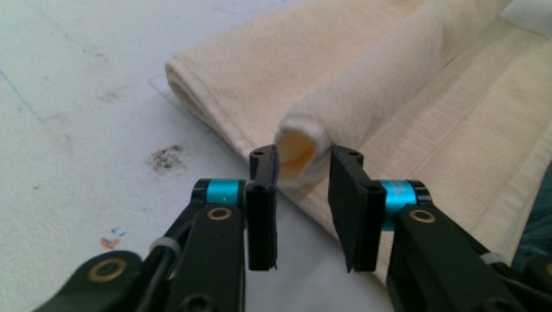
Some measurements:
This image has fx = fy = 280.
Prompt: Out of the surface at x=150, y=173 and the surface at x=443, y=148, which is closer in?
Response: The surface at x=150, y=173

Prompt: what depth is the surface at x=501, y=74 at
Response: 261 mm

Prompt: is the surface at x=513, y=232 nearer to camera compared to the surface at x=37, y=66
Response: Yes

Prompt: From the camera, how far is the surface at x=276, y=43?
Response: 210 mm

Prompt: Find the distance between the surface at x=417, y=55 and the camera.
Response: 187 mm

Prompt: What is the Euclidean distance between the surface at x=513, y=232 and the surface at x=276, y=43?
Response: 191 mm

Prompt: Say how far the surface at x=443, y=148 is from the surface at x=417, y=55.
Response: 66 mm

